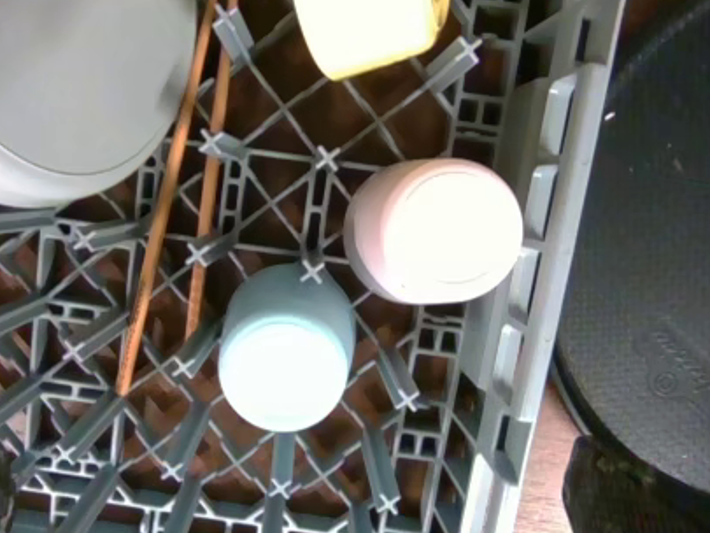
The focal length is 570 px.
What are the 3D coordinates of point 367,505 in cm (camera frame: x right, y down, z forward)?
(0.7, 15.1, 36.1)

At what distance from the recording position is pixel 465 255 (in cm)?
23.2

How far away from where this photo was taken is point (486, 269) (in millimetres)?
234

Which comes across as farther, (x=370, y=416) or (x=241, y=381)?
(x=370, y=416)

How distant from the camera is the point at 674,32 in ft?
1.136

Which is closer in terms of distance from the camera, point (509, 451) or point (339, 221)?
point (509, 451)

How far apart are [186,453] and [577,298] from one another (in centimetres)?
24.8

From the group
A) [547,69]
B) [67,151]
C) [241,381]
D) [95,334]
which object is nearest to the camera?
[67,151]

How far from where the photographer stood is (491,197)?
232 millimetres

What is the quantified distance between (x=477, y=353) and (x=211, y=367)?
0.160 m

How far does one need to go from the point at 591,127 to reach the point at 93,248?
23.6cm

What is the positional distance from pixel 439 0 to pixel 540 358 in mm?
162

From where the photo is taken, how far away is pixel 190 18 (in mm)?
288

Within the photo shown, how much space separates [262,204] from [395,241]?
129 mm

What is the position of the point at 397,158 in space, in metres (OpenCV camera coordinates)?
(0.024, -0.063, 0.338)

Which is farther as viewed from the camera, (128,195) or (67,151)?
(128,195)

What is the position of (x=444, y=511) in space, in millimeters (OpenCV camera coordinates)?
(54, 150, 355)

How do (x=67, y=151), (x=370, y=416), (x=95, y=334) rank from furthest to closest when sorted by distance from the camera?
(x=370, y=416)
(x=95, y=334)
(x=67, y=151)

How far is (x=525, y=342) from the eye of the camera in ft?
0.888

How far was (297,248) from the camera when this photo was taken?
341 millimetres

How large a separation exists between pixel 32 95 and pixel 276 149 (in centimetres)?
15.1

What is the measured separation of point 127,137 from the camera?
255 mm

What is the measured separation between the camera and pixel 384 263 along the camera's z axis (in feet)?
0.772
